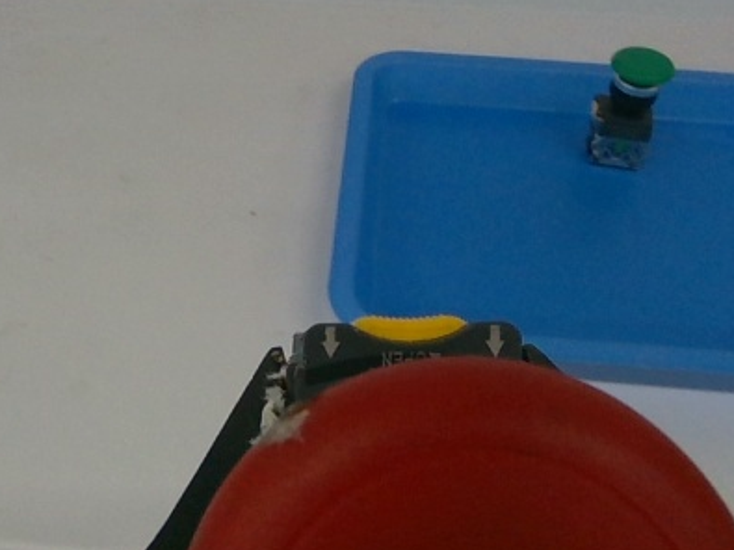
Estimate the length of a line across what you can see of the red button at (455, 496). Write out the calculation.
Actual size ≈ 5.2 cm
Opposite edges: (216, 496), (718, 496)
Size in the image = 718 - 216 = 502 px
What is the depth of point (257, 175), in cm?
49.9
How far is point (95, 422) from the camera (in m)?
0.367
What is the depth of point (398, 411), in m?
0.074
